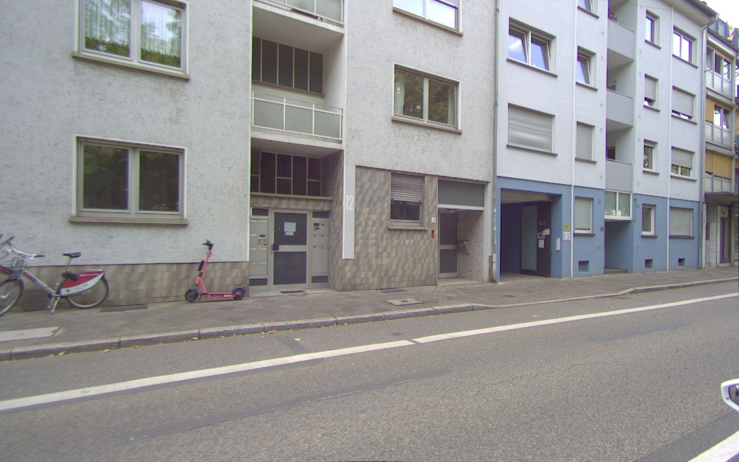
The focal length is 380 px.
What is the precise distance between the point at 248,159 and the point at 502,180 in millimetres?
8215

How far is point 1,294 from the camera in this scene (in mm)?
6132

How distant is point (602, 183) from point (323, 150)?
1203 cm

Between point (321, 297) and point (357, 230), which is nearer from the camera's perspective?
point (321, 297)

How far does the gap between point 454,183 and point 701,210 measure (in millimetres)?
17114

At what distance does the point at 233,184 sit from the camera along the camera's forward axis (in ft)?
27.2

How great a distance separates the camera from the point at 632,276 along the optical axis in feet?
46.9

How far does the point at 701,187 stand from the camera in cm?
2033

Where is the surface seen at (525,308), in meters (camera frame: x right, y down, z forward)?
(3.35, 1.58, 8.31)

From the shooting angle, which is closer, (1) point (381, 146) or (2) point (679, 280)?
(1) point (381, 146)

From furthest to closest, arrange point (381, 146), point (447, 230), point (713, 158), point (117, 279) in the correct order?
point (713, 158) → point (447, 230) → point (381, 146) → point (117, 279)

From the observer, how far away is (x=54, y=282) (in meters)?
6.57

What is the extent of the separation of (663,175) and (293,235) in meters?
17.9

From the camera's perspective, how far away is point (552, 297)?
10232 millimetres

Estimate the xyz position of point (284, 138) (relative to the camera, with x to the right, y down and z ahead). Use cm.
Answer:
(-208, -216, 896)

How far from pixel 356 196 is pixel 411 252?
2.29m

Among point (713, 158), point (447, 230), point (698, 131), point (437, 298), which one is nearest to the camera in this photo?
point (437, 298)

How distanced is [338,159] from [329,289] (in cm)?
317

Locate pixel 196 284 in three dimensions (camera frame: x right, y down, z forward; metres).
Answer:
(-3.65, 1.01, 7.85)

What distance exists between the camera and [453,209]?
13.2 meters

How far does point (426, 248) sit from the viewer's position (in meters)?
11.0

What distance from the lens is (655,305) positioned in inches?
352

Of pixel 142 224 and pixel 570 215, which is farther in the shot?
pixel 570 215
